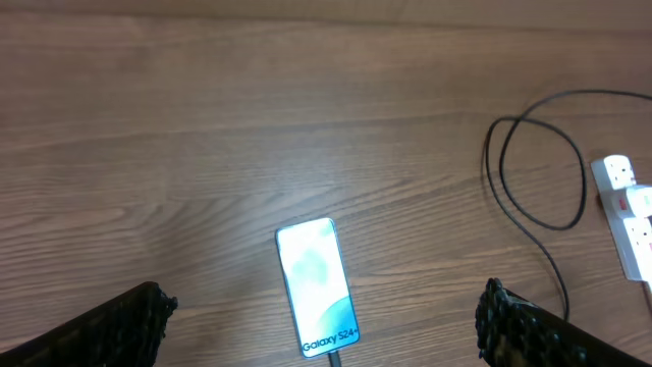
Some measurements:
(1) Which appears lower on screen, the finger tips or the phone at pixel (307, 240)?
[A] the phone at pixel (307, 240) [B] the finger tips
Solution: [B] the finger tips
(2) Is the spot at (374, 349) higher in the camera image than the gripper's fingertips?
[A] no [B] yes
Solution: [A] no
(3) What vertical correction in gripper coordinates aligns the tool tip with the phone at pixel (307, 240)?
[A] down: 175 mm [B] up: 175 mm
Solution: [A] down: 175 mm
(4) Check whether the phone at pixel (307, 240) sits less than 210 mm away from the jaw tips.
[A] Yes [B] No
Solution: [B] No
